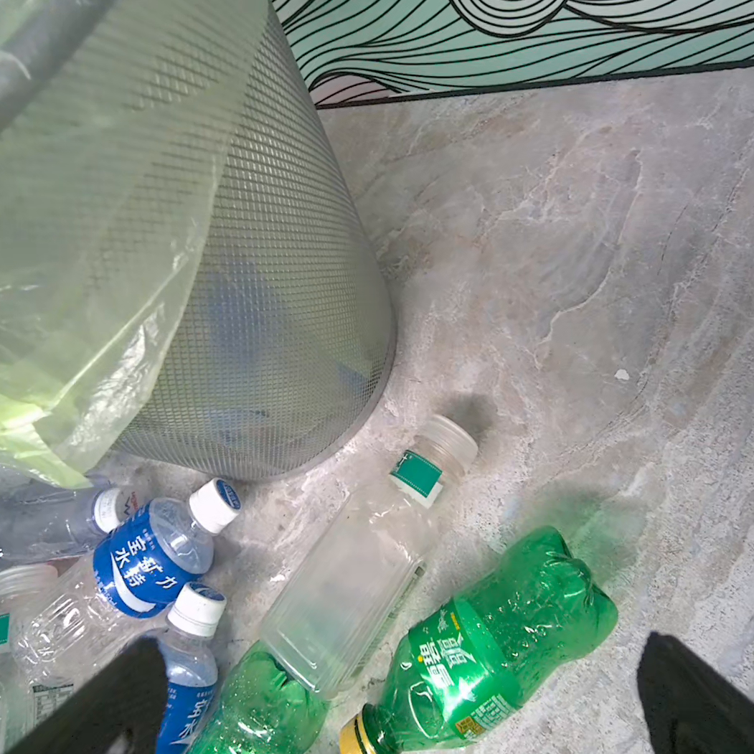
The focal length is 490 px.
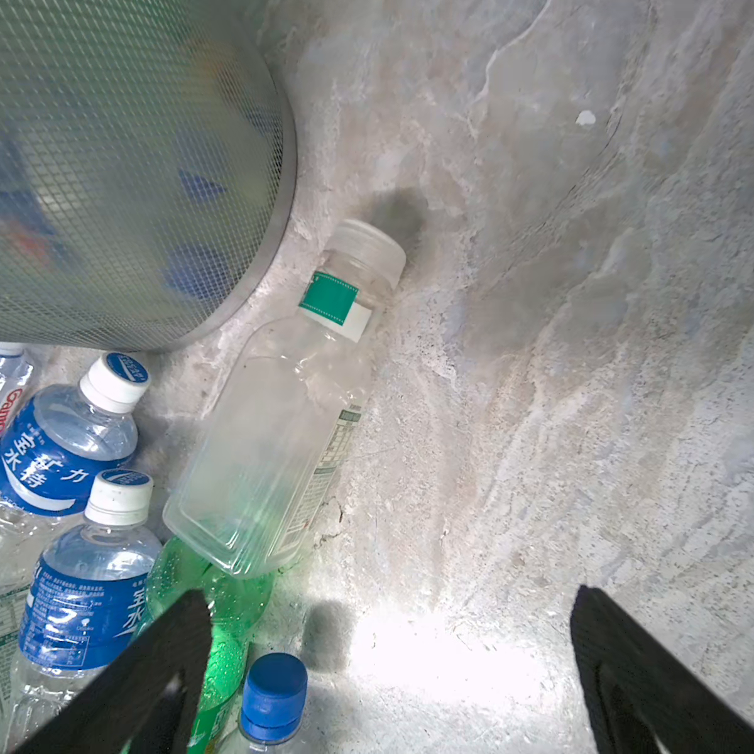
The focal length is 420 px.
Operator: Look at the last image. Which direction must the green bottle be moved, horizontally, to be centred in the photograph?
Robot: Right.
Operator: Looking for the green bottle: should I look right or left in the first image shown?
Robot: Right.
